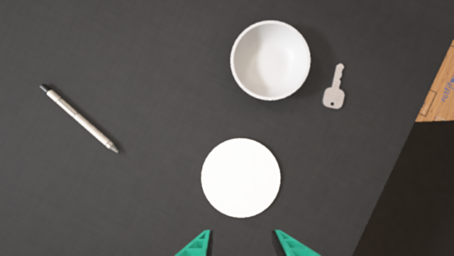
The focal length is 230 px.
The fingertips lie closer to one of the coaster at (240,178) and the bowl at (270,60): the coaster.
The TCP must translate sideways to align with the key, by 11.3 cm right.
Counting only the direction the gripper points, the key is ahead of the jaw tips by 11.7 cm.
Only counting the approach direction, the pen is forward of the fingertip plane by 12.2 cm.
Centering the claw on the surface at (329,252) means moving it 10.8 cm right and 7.4 cm down.
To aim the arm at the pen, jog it 18.0 cm left and 8.1 cm up.
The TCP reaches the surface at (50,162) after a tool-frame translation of 22.0 cm left, 2.8 cm up and 13.0 cm forward.
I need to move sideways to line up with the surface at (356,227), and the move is 13.9 cm right.
